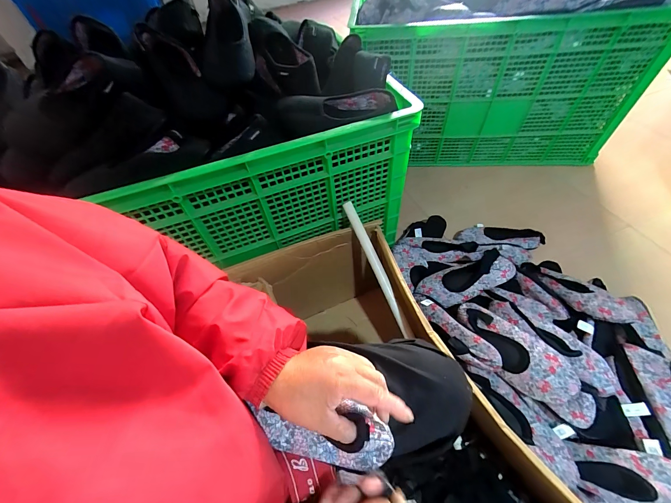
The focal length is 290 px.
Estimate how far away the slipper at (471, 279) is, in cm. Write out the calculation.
Edges: (417, 294), (504, 258)
Real size parallel to the image plane ~ 25.3 cm
Apparent size = sqrt((504 - 417)**2 + (294 - 258)**2) = 94 px
Depth = focal length * real size / apparent size = 290 * 25.3 / 94 = 78.1 cm
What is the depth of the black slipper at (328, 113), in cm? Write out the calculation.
Edges: (278, 121), (392, 93)
Real size parallel to the image plane ~ 23.6 cm
Apparent size = sqrt((392 - 278)**2 + (121 - 93)**2) = 117 px
Depth = focal length * real size / apparent size = 290 * 23.6 / 117 = 58.5 cm
